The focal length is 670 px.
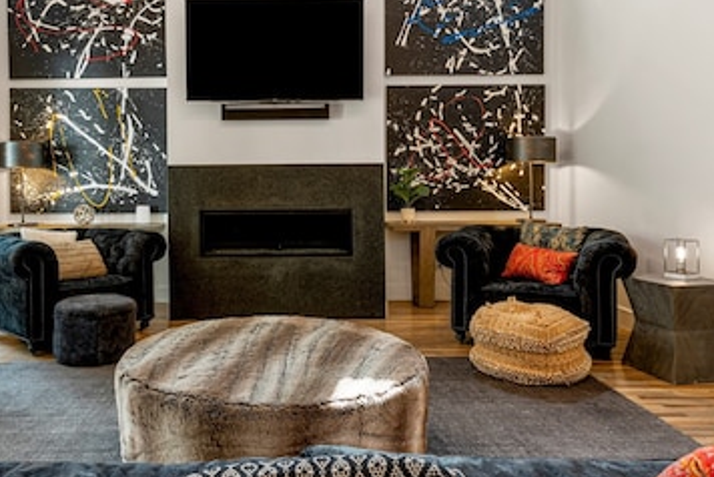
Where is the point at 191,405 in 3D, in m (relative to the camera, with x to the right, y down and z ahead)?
(-0.58, 0.57, 2.32)

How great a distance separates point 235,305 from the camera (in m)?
5.47

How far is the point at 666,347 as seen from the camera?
13.5ft

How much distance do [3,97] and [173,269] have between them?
2.29 meters

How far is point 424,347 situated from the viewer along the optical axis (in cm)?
474

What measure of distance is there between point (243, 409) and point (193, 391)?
0.69 feet

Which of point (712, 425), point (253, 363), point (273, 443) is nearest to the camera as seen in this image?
point (273, 443)

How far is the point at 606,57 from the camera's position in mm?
5518

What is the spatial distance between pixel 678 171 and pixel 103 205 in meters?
4.50

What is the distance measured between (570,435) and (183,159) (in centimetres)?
354

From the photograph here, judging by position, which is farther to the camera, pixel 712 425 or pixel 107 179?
pixel 107 179

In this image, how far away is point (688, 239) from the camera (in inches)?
178

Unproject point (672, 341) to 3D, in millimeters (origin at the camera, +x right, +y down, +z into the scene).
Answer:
(1727, 555, 4064)

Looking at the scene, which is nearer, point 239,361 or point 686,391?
point 239,361

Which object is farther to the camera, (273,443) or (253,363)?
(253,363)

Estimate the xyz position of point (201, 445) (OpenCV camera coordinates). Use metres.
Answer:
(-0.54, 0.70, 2.31)

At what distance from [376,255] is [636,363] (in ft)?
6.66

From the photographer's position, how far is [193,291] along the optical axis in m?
5.43

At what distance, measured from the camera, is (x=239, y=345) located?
9.70ft

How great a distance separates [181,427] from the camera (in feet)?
7.61

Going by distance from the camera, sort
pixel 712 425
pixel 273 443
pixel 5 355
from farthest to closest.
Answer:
pixel 5 355, pixel 712 425, pixel 273 443

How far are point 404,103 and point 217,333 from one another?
3.59 m

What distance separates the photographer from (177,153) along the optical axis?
5387 millimetres
